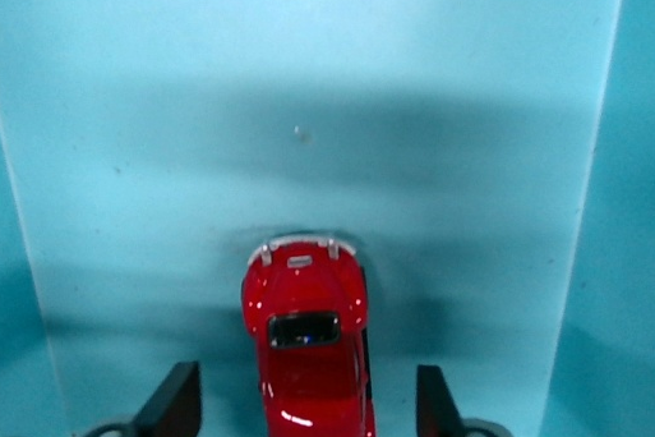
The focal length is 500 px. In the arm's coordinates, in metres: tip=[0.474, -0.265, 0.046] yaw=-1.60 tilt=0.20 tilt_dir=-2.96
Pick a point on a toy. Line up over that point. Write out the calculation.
Toy: at (310, 366)
Where the gripper would land: (311, 363)
Gap right in the image ≈ 0.000 m
Gap up in the image ≈ -0.001 m
Image right, in the arm's axes = (cos(yaw), sin(yaw)) = (cos(-1.60), sin(-1.60)) = (-0.029, -1.000)
Image up, in the arm's axes = (-sin(yaw), cos(yaw)) = (1.000, -0.029)
Move = gap right × image right + gap up × image up = 0.000 × (-0.029, -1.000) + (-0.001) × (1.000, -0.029) = (-0.001, 0.000) m
New position = tip + move = (0.474, -0.265) + (-0.001, 0.000) = (0.473, -0.265) m
Distance to move = √((-0.001)² + 0.000²) = 0.001 m
Lined up already (within 0.02 m)? 0.001 < 0.02, so yes
